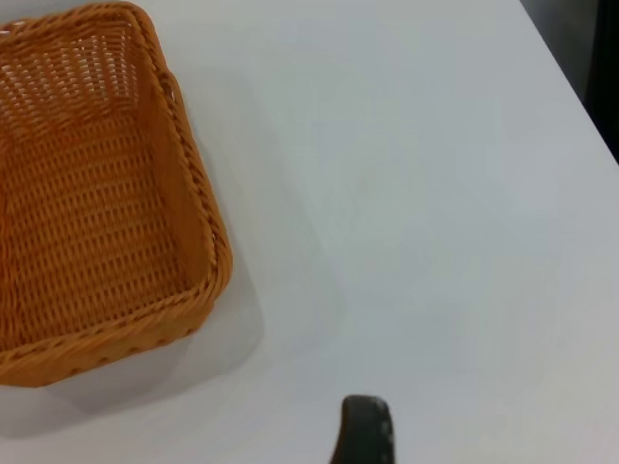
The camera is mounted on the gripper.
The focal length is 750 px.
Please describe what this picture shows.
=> The picture shows an empty brown woven basket at the left side of a plain white surface, with a blurred dark object at the bottom edge.
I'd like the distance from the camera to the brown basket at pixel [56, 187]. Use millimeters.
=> 617 millimetres
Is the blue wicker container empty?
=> It is empty, but brown rather than blue.
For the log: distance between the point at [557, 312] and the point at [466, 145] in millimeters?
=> 160 millimetres
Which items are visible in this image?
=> A brown woven basket, a white tabletop and a blurred dark object at the bottom edge are visible.
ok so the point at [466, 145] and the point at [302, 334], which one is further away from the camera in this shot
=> the point at [466, 145]
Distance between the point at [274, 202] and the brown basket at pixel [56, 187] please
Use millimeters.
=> 182 millimetres
